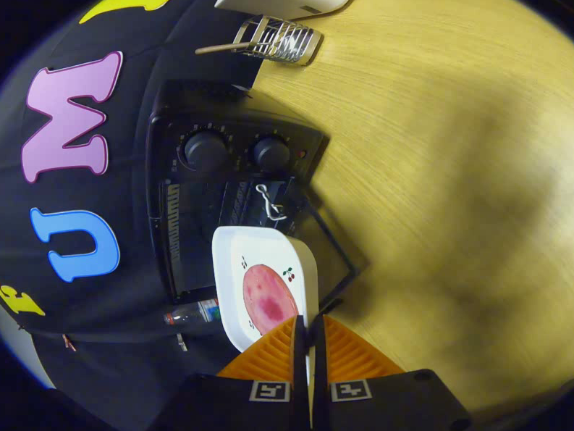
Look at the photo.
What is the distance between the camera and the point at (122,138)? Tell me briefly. Estimated at 44.5 cm.
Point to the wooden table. (458,168)
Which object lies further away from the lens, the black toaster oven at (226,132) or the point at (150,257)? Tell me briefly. the point at (150,257)
